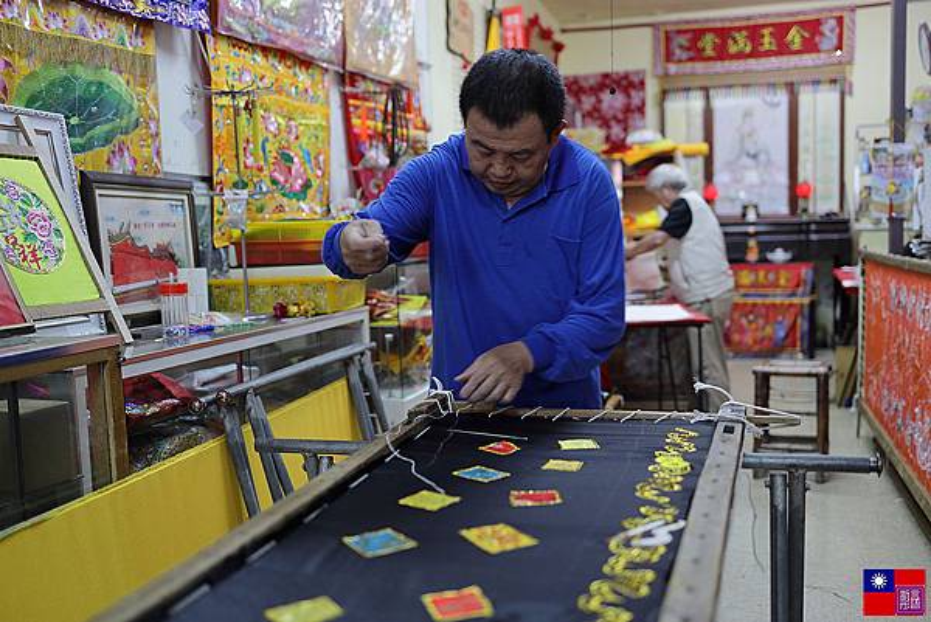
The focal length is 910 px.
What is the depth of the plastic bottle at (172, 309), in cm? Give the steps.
Edge pixels: (172, 280), (175, 337)
True span ≈ 17.1 cm
Span in pixels = √((175 - 172)² + (337 - 280)²) = 57 px
Distance = focal length · true span / span in pixels = 910 · 17.1 / 57 = 273.0 cm
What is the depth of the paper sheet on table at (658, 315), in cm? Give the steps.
Edge pixels: (624, 315), (692, 314)
True span ≈ 38.7 cm
Span in pixels = √((692 - 624)² + (315 - 314)²) = 68 px
Distance = focal length · true span / span in pixels = 910 · 38.7 / 68 = 517.9 cm
